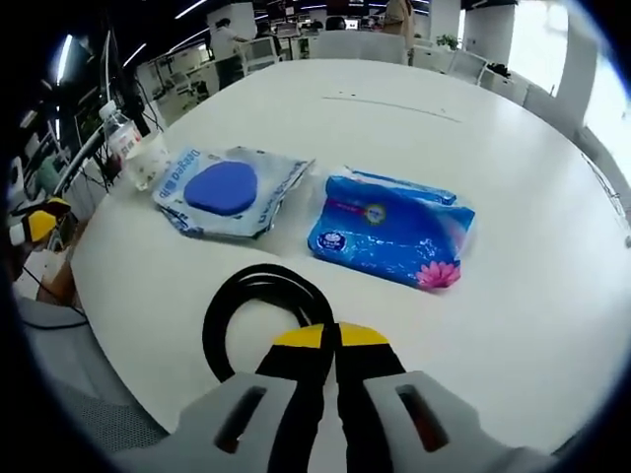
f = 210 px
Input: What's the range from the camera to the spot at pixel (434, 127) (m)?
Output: About 0.291 m
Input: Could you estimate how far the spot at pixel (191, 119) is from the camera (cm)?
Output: About 42.3 cm
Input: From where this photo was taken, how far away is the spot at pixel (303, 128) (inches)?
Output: About 11.7 in
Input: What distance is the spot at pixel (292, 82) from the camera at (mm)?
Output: About 486 mm
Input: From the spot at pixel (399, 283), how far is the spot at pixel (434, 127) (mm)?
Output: About 289 mm
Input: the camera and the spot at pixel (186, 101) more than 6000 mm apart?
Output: No
